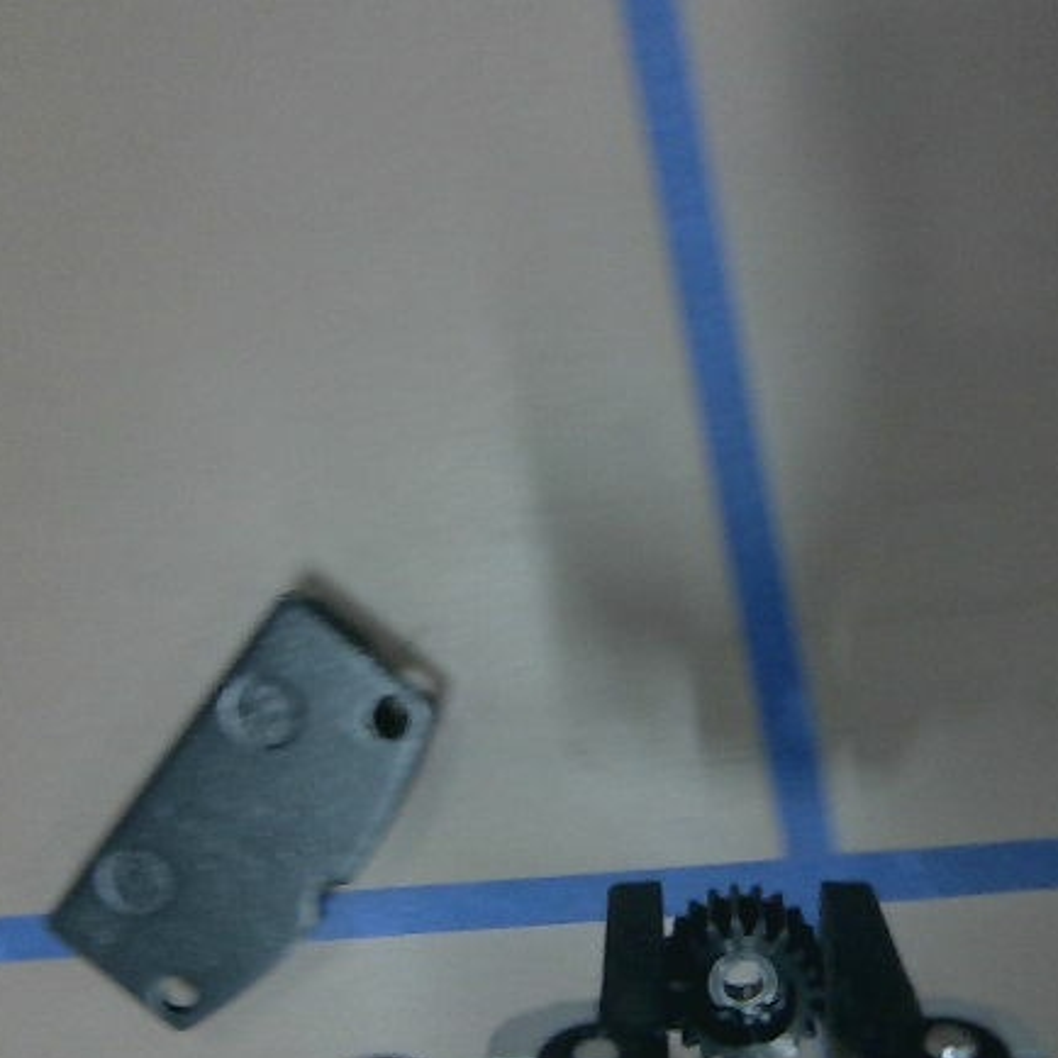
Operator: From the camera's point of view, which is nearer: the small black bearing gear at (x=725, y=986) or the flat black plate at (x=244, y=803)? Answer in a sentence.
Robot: Between the small black bearing gear at (x=725, y=986) and the flat black plate at (x=244, y=803), the one more in the foreground is the small black bearing gear.
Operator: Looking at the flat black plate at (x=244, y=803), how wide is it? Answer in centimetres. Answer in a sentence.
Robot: A grasp on the flat black plate at (x=244, y=803) requires a jaw opening of about 4.3 centimetres.
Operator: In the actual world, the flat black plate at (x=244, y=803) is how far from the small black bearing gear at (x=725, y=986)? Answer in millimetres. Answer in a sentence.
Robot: The actual distance between the flat black plate at (x=244, y=803) and the small black bearing gear at (x=725, y=986) is close to 111 millimetres.
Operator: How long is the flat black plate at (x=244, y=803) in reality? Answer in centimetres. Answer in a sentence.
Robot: Taking its longest dimension, the flat black plate at (x=244, y=803) measures about 9.1 centimetres.
